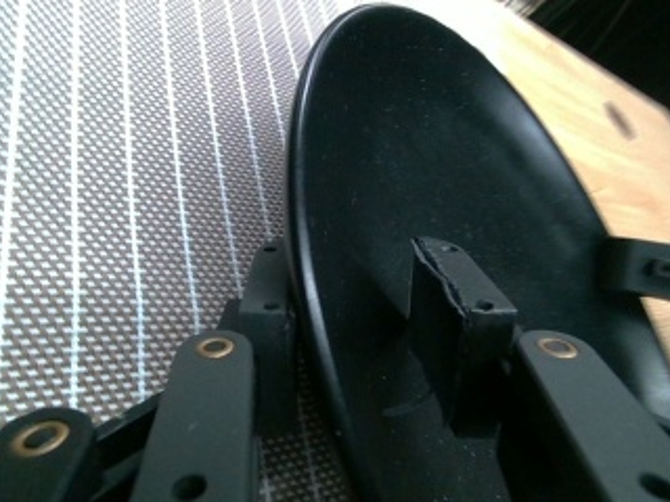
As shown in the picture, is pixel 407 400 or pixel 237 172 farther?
pixel 237 172

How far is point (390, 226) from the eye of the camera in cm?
14.3

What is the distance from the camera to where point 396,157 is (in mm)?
162

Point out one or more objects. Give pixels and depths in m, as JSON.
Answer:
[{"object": "placemat", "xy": [30, 157], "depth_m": 0.101}, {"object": "plate", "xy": [417, 157], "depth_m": 0.172}]

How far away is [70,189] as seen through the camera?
0.103 metres

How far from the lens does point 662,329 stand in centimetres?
28.7

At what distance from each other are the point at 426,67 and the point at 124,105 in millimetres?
113

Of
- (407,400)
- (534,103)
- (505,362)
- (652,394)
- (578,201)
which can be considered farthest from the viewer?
(534,103)

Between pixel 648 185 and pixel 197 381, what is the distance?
0.470 metres

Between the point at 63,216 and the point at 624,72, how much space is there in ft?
5.326

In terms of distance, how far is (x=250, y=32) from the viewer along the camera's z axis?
0.170 m

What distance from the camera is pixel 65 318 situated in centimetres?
9.1

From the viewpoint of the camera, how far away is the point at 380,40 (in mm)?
151

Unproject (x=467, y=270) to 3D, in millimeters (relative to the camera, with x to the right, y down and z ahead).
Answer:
(25, 4, 86)

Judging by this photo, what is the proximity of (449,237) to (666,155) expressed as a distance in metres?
0.483

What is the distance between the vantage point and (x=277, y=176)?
0.146 m

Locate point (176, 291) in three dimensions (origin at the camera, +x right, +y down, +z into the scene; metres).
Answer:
(-0.038, 0.010, 0.108)

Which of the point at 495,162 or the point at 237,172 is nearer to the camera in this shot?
the point at 237,172
